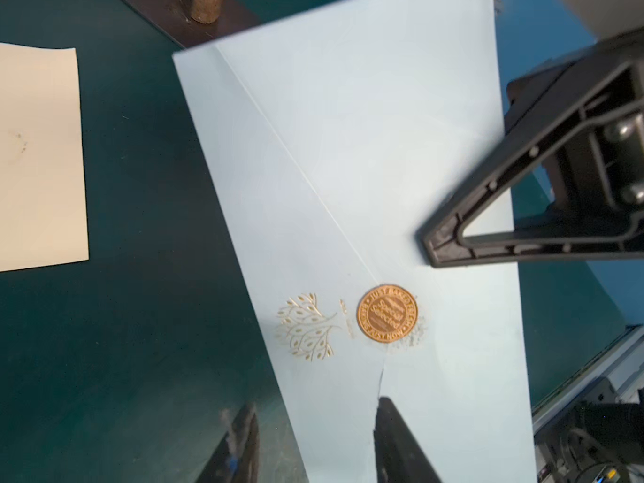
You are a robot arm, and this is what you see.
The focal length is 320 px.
object width the gold seal @ (387, 310): 2.5 cm.
the gold seal @ (387, 310) distance to camera: 13.1 cm.
